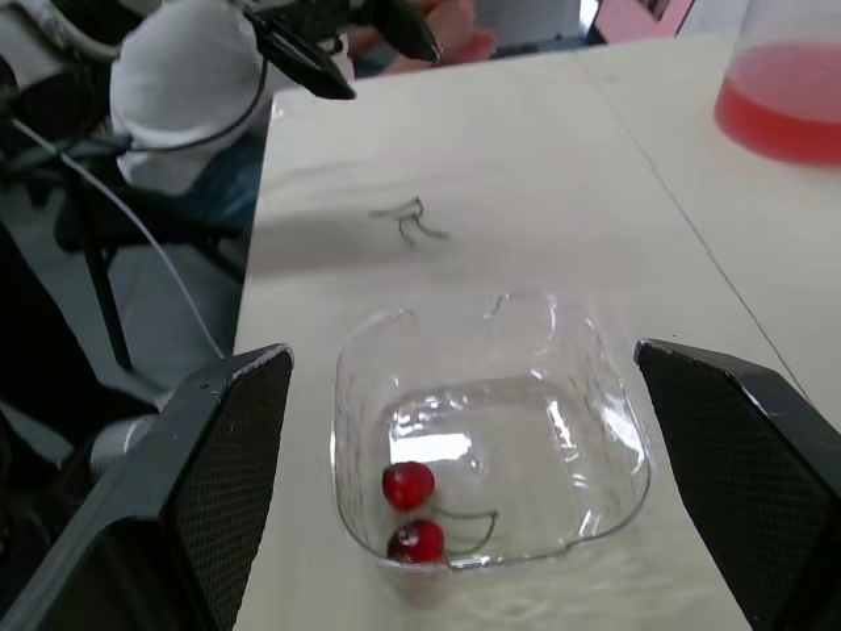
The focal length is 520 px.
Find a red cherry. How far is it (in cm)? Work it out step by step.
Position in the image: (408, 480)
Opposite edges: (383, 486), (434, 486)
Size in the image = 434 − 383 = 51 px
Real size ≈ 3.0 cm
Depth = focal length × real size ÷ size in the image = 520 × 3.0 ÷ 51 = 30.6 cm
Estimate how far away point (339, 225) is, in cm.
48.6
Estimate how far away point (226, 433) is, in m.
0.07
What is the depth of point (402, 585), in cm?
28.2
